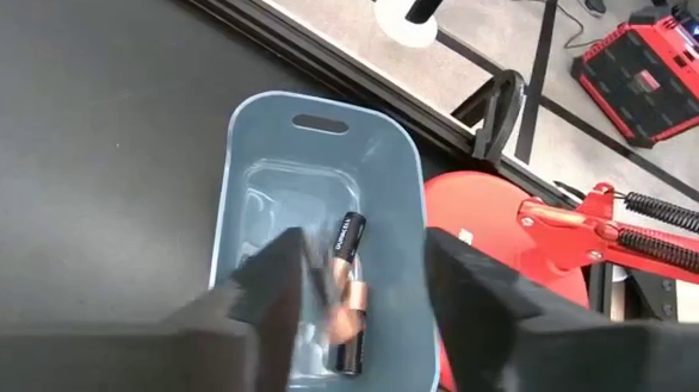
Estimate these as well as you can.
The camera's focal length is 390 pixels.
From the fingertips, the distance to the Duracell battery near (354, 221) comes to thirteen centimetres.
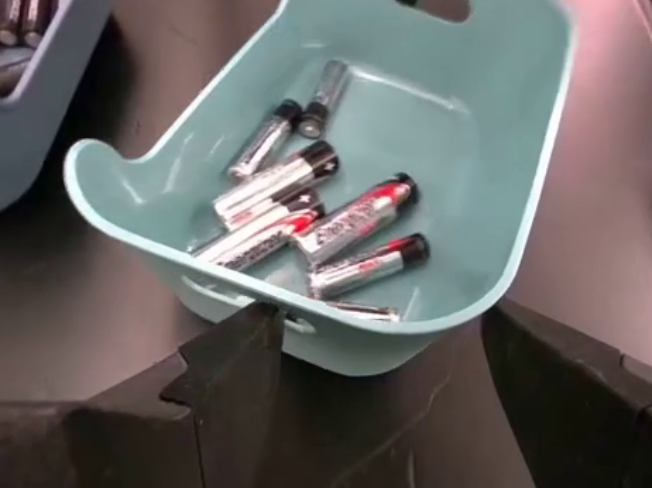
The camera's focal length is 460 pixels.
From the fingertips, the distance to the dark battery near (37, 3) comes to twenty-one centimetres.
